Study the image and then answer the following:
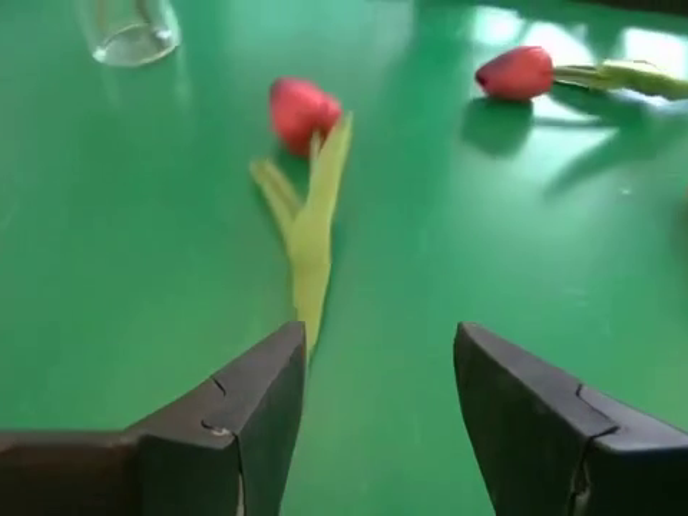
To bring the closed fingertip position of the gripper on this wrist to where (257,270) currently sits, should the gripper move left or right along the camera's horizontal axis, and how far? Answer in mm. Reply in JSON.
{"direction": "left", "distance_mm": 48}

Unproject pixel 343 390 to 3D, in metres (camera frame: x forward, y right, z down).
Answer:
(0.175, 0.000, 0.050)

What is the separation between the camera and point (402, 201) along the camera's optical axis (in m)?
0.238

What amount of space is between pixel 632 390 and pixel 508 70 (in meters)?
0.192

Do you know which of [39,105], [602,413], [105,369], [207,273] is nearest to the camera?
[602,413]

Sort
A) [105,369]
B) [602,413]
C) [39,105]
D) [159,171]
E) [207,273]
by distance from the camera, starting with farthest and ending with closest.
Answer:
1. [39,105]
2. [159,171]
3. [207,273]
4. [105,369]
5. [602,413]

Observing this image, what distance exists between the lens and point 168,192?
23.4 centimetres

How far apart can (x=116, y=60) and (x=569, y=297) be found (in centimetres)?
30.3

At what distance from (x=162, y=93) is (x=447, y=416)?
0.247 m

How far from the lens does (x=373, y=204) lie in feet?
0.774

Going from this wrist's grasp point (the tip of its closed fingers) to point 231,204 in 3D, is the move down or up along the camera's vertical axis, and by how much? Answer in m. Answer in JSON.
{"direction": "up", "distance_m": 0.047}

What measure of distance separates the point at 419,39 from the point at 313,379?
0.879 ft

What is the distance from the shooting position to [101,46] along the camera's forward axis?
297 millimetres

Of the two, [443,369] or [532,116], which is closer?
[443,369]

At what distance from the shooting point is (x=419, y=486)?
0.513 feet

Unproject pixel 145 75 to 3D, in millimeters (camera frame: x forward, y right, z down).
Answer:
(296, -128, -117)

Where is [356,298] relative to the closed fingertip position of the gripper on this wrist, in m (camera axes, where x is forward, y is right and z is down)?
(0.091, -0.004, -0.003)

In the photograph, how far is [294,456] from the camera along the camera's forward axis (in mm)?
160

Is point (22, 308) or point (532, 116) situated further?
point (532, 116)

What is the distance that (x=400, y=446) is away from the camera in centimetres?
16.4

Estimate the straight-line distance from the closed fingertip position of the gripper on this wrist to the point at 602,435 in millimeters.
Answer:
57

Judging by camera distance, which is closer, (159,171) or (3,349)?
(3,349)

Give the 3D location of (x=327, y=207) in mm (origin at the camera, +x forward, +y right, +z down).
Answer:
(219, -8, -24)

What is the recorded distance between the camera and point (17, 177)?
0.237 meters

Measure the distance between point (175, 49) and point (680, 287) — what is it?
0.328 meters

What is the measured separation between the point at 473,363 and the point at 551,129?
236 mm

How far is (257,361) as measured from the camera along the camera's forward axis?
8.0cm
